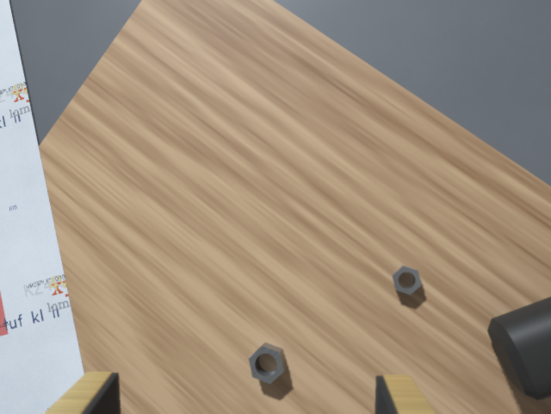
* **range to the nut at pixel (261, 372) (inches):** 7
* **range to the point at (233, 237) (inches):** 8
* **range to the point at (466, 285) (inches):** 7
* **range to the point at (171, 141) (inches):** 8
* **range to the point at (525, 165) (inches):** 7
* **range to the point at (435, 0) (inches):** 7
